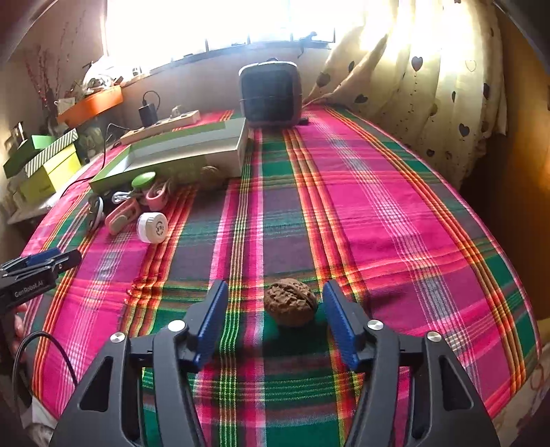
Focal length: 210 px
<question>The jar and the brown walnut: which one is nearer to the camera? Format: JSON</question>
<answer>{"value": "brown walnut"}</answer>
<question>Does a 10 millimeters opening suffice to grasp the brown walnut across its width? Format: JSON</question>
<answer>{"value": false}</answer>
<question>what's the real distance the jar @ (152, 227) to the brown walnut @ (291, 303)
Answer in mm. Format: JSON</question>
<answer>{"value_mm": 126}</answer>
